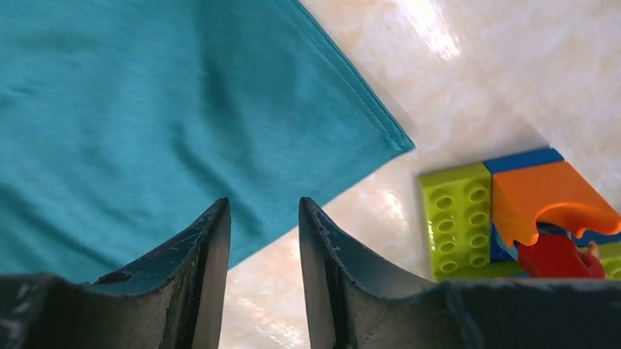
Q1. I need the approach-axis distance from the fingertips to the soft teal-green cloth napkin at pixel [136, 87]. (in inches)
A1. 2.0 in

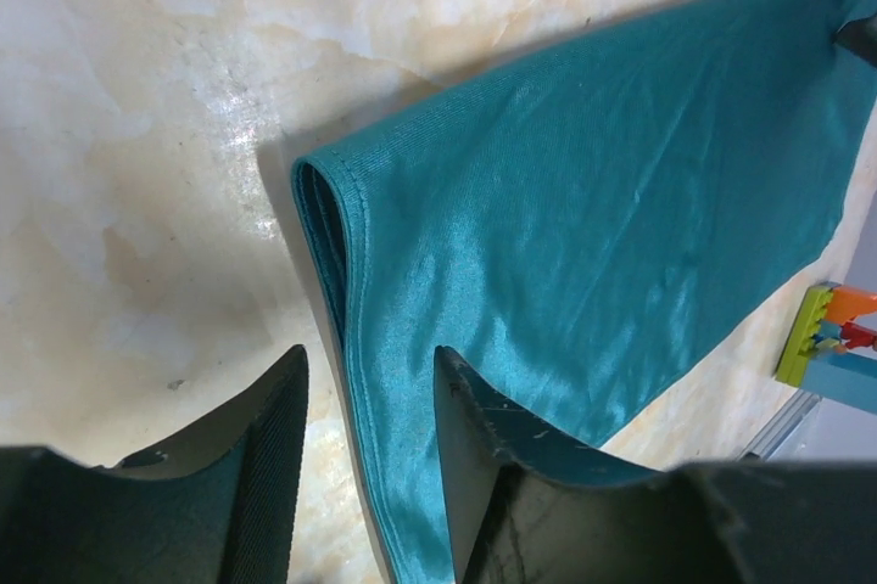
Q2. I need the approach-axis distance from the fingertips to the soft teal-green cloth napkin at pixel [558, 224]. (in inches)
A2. 3.3 in

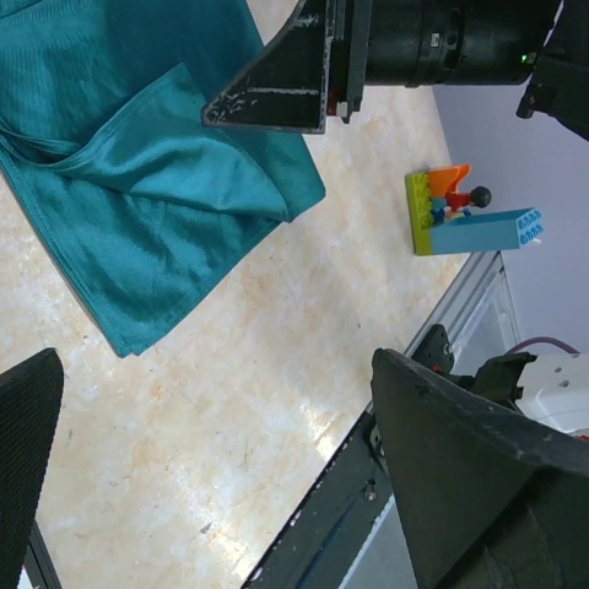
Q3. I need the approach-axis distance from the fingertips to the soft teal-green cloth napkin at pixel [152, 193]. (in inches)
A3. 8.4 in

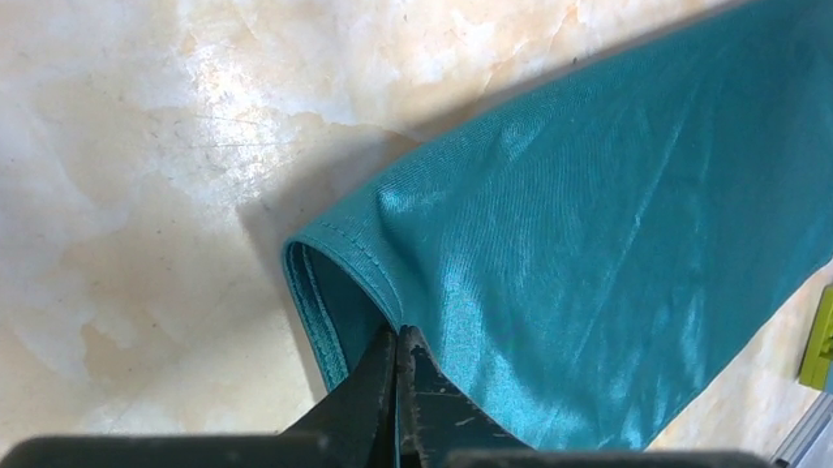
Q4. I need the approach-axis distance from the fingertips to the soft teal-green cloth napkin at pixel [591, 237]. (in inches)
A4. 3.2 in

